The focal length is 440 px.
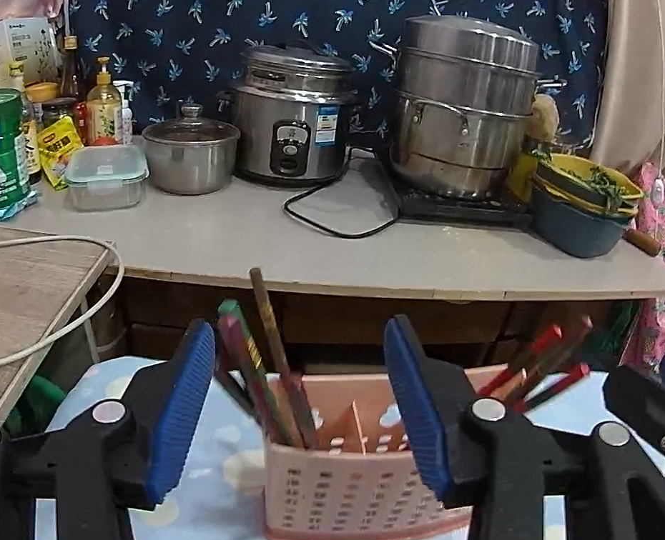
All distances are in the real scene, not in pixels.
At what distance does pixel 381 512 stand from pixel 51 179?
32.20 inches

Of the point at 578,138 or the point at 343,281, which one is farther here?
the point at 578,138

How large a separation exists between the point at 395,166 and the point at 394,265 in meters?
0.28

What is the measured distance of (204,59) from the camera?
3.176ft

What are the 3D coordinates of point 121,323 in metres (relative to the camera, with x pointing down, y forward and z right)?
(0.109, 0.745, -0.386)

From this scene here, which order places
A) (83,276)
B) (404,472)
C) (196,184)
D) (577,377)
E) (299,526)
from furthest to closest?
(196,184) > (83,276) > (299,526) > (404,472) > (577,377)

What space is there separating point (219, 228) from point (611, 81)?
102.6 cm

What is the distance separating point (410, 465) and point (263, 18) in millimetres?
993

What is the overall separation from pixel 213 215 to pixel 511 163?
1.895 ft

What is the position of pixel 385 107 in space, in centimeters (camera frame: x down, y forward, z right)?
(-41.0, 106.1, 13.9)

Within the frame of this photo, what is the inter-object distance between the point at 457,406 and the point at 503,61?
72.7cm

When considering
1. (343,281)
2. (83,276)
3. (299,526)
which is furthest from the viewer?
(343,281)

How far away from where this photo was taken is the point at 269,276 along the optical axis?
584 millimetres

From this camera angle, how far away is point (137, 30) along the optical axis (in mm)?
906

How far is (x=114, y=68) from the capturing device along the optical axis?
0.96 metres

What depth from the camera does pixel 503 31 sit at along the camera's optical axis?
2.127ft

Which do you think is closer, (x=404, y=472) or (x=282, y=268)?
(x=404, y=472)

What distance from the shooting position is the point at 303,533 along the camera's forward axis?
0.986 ft

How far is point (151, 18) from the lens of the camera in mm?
891

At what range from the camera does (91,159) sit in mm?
694

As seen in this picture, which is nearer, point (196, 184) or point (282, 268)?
point (282, 268)

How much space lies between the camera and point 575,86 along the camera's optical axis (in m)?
0.94

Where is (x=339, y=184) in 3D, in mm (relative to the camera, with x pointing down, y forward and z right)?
(-178, 910, 15)
